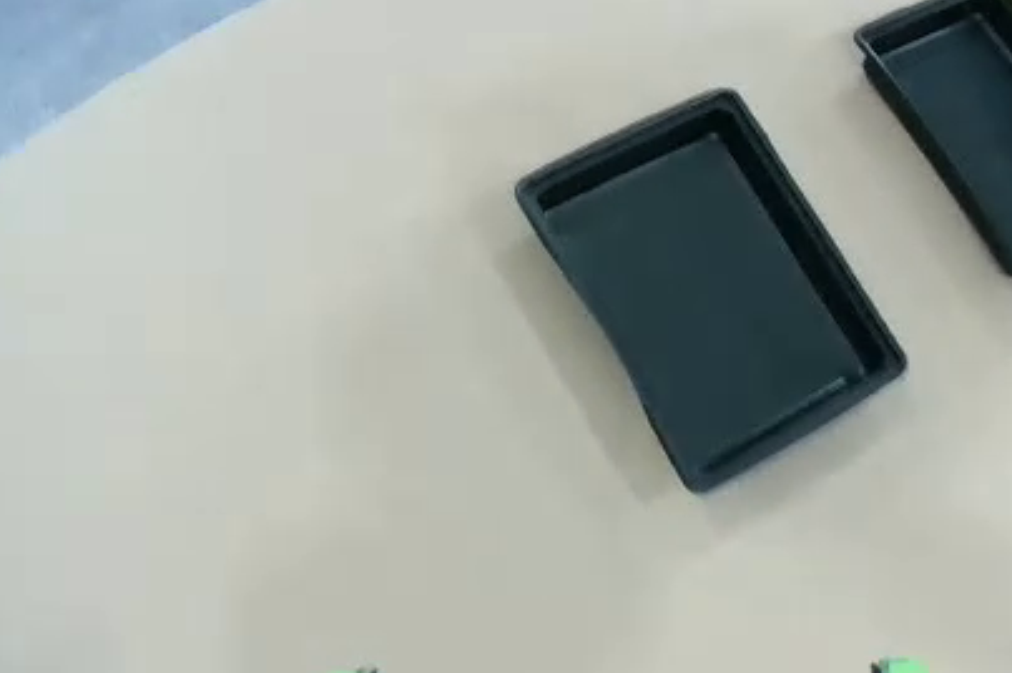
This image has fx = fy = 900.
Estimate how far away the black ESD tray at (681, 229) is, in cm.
47.8
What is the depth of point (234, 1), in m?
1.421
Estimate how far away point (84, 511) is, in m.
0.425
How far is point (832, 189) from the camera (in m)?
0.516
